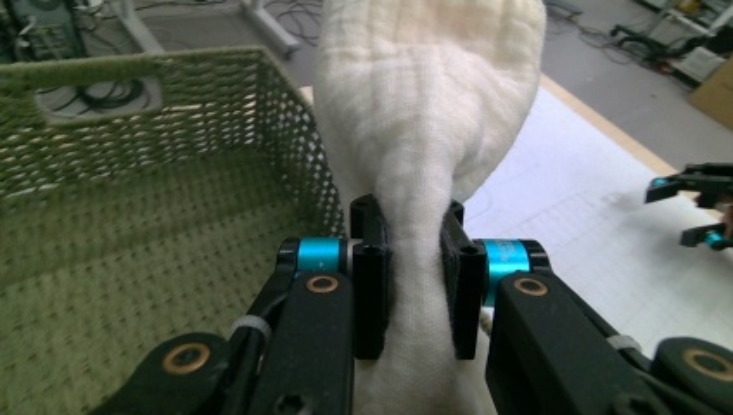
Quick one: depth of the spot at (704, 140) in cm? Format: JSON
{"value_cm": 220}
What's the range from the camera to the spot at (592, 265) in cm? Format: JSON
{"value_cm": 43}
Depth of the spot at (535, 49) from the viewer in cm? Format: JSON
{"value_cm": 14}
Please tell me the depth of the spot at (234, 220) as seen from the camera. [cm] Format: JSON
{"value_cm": 34}
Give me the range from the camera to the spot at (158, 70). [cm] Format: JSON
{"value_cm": 30}
